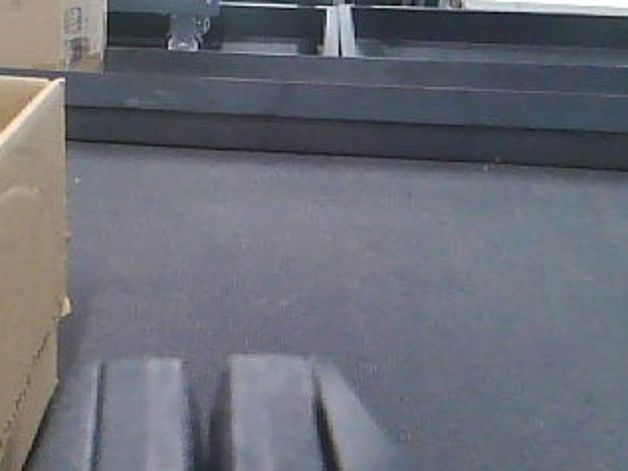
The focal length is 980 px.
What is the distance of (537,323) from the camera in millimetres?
739

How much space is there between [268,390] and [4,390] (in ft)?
1.26

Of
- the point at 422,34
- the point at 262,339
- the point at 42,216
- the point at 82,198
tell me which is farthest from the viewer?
the point at 422,34

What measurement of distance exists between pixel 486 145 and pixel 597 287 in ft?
0.90

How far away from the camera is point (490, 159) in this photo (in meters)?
1.04

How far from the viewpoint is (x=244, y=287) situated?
0.76 meters

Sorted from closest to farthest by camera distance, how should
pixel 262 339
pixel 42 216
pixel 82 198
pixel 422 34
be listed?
pixel 42 216 < pixel 262 339 < pixel 82 198 < pixel 422 34

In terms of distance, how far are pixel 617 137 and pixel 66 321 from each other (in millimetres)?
615

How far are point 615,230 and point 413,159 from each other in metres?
0.22

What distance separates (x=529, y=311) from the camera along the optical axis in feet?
2.47

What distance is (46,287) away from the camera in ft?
1.71

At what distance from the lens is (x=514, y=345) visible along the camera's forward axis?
0.71m

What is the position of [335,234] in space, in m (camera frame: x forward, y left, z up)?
(0.854, -0.018, 0.001)

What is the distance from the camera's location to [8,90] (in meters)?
0.55

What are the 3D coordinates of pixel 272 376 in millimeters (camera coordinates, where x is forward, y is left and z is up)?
(101, 4, -14)

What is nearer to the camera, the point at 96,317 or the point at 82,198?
the point at 96,317

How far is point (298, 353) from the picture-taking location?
677mm

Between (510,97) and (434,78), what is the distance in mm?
207

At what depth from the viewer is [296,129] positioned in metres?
1.02

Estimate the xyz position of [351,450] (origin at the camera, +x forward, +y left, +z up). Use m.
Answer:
(0.091, -0.003, -0.019)

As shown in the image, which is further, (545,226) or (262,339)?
(545,226)

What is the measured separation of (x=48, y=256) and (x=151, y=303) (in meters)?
0.21

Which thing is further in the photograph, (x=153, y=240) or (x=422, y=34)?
(x=422, y=34)
